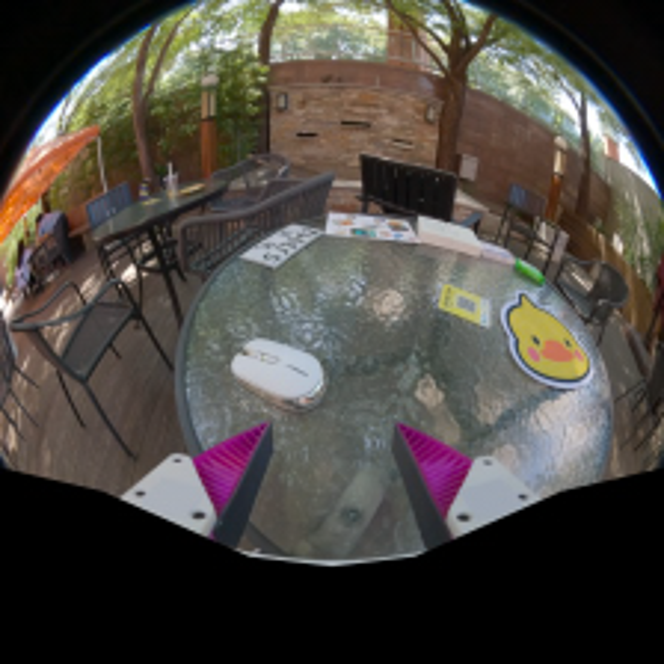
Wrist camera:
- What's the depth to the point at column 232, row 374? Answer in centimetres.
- 26.3 cm or so.
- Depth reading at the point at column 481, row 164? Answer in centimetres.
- 325.6 cm from the camera.
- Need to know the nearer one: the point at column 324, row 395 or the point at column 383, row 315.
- The point at column 324, row 395 sits closer.
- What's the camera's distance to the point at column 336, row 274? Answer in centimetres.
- It's roughly 41.4 cm from the lens.
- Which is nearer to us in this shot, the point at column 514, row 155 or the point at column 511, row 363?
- Looks like the point at column 511, row 363.
